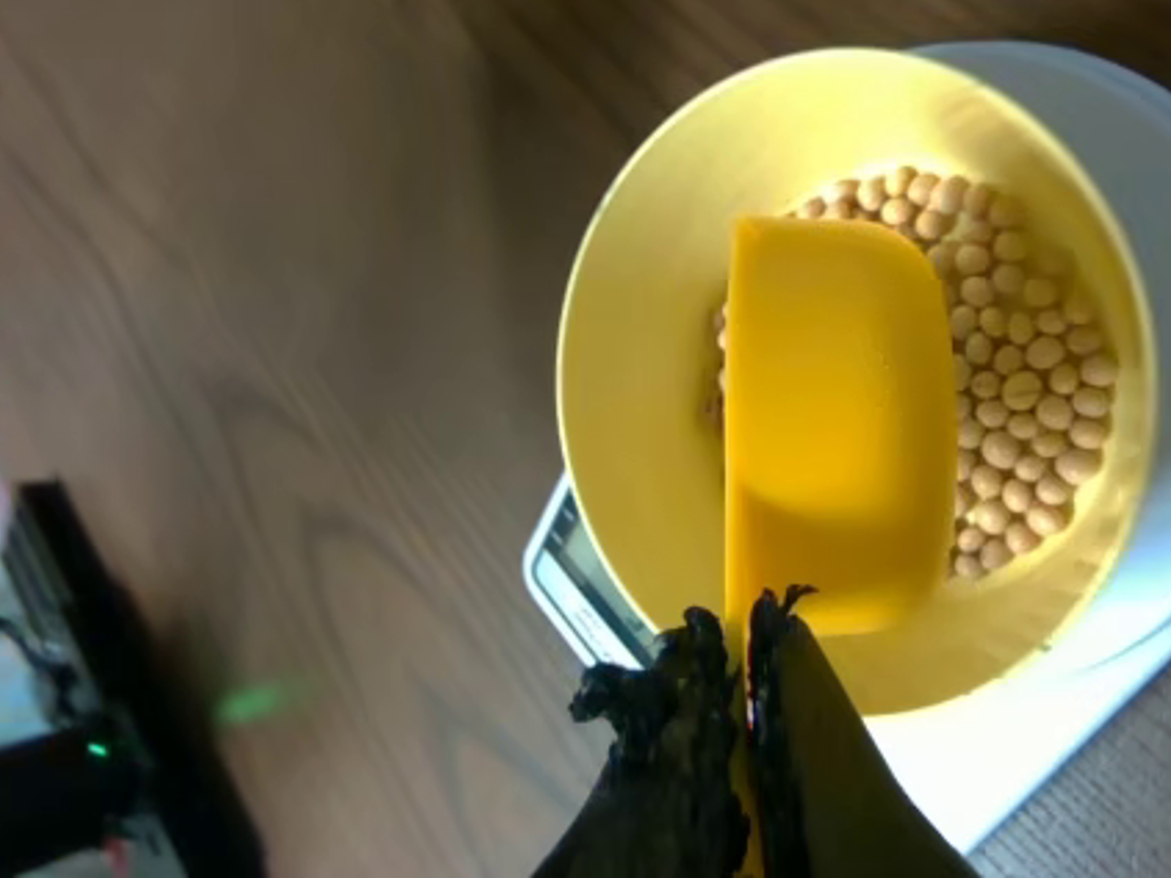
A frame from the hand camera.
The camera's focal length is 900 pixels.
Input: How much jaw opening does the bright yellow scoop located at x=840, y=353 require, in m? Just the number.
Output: 0.029
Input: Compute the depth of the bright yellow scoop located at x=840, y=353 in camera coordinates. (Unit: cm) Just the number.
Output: 11.3
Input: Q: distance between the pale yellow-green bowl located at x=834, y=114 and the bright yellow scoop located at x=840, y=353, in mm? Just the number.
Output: 76
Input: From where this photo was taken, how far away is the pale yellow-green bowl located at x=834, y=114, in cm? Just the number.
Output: 17.2
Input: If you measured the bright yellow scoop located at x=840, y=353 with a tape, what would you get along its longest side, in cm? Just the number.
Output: 5.4
